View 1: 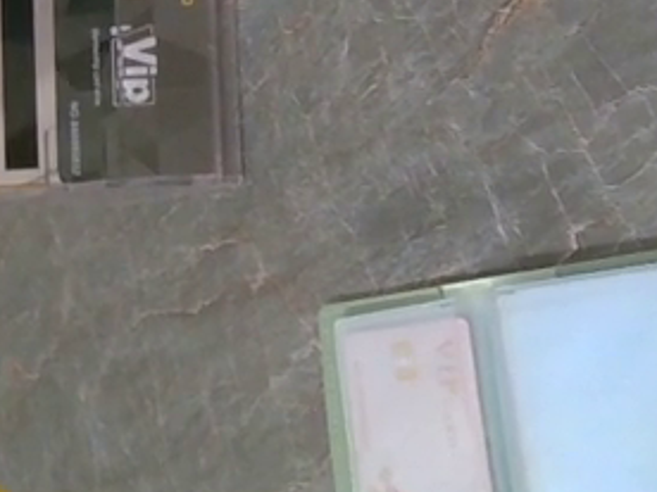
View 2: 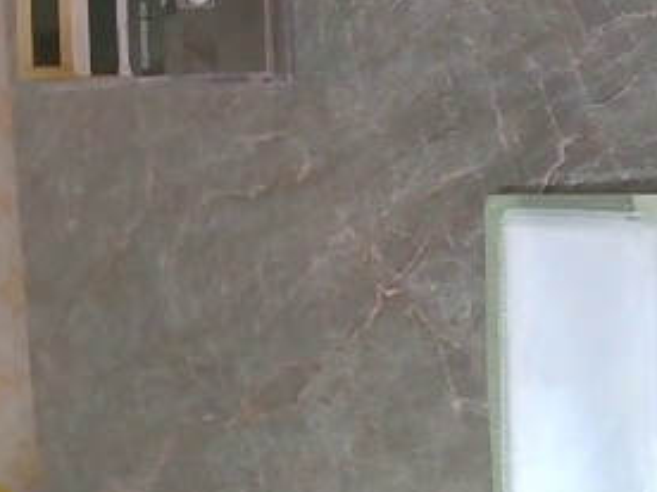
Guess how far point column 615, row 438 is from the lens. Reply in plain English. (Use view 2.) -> Roughly 24.4 cm.
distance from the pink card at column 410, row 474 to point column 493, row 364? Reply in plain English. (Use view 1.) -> Around 4.6 cm, point to point.
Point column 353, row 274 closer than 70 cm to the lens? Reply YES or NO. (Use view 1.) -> YES
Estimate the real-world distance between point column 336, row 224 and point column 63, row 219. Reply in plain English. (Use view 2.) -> It's about 32.4 cm.
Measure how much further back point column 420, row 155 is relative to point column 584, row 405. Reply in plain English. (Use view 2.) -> About 6.6 cm.
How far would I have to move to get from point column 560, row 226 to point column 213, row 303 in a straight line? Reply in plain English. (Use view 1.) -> My estimate is 17.0 cm.
